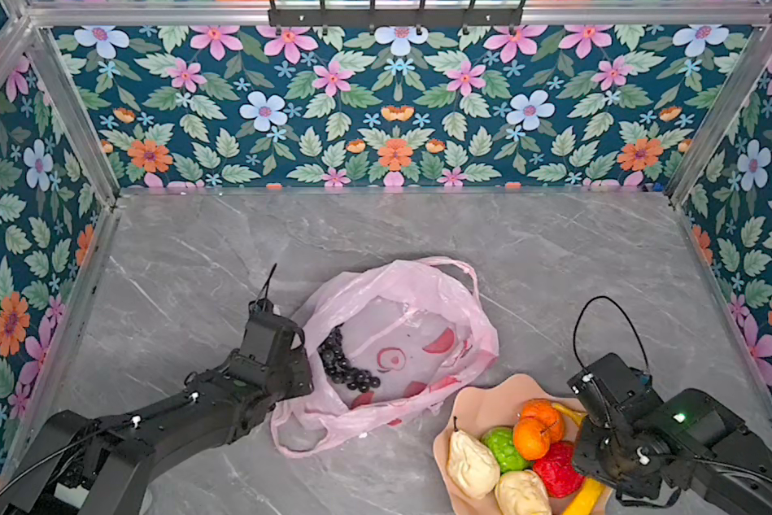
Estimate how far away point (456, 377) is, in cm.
89.6
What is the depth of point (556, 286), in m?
1.09
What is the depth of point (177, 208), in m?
1.22
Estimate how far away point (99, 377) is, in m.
0.97
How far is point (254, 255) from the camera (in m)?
1.13
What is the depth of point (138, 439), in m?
0.49
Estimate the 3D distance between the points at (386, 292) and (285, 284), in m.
0.23
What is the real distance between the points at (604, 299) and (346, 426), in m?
0.39
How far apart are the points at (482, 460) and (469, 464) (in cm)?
1.9
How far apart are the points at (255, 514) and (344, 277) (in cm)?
37.5
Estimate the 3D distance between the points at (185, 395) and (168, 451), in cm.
7.2
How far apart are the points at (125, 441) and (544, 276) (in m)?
0.82
